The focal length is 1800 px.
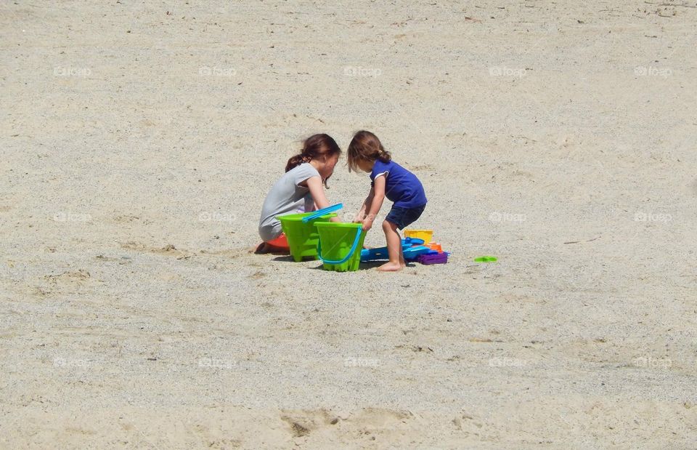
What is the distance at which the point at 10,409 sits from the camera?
7.82 m

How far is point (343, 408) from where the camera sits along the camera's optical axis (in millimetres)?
8156

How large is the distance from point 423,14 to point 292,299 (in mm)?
14624

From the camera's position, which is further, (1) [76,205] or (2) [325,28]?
(2) [325,28]

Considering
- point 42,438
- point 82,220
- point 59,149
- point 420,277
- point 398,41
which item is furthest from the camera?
point 398,41

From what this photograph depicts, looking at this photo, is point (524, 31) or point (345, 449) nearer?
point (345, 449)

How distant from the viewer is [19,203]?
16.3 metres

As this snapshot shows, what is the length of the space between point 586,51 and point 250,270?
1254cm

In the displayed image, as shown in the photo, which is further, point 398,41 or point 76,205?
point 398,41

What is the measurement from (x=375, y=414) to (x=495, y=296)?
11.2 feet

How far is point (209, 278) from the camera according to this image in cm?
1202

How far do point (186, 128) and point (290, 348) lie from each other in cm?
1065

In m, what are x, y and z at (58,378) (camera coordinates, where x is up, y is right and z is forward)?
(-0.72, -1.36, 8.39)

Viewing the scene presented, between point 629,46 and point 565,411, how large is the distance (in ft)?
54.6

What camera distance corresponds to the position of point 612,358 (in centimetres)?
969

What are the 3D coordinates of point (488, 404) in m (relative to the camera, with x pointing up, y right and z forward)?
(-0.84, 0.66, 8.42)

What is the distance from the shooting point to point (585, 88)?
73.9 feet

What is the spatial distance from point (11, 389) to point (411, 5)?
1803 cm

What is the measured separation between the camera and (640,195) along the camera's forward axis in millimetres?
18031

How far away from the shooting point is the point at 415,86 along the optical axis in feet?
72.4

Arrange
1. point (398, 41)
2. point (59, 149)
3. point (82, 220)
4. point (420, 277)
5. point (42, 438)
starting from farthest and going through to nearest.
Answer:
point (398, 41), point (59, 149), point (82, 220), point (420, 277), point (42, 438)

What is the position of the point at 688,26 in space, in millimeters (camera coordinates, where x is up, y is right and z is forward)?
(2816, 4833, 25516)

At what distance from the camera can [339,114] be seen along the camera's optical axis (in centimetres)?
2075
